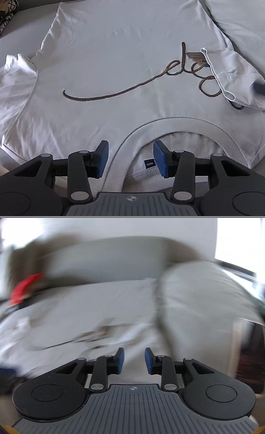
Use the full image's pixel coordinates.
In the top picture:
Between the soft white T-shirt at pixel (117, 50) and the point at (190, 175), the greater distance from the camera belongs to the soft white T-shirt at pixel (117, 50).
Between the grey cushion at pixel (254, 19) and the point at (94, 137), the greater distance from the camera belongs to the grey cushion at pixel (254, 19).
Between the point at (175, 129) and the point at (177, 46), the greater distance from the camera belongs to the point at (177, 46).
Between the point at (170, 86) and the point at (189, 165), the greater distance from the camera belongs to the point at (170, 86).
The camera sees the point at (254, 20) at a depth of 33.4 centimetres.
